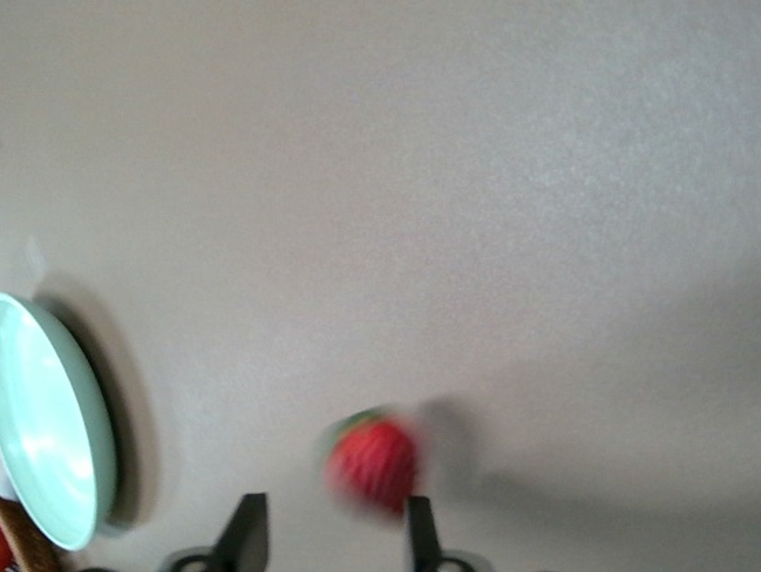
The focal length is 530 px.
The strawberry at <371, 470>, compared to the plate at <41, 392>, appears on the right side in the image.
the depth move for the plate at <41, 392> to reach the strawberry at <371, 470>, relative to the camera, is closer
